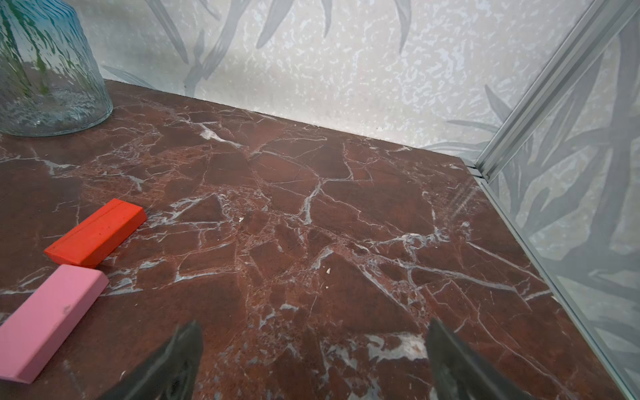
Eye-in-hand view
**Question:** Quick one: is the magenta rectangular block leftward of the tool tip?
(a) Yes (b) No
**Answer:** (a)

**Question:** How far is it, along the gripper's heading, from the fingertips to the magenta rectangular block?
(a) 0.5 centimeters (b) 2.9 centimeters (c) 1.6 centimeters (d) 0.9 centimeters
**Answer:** (b)

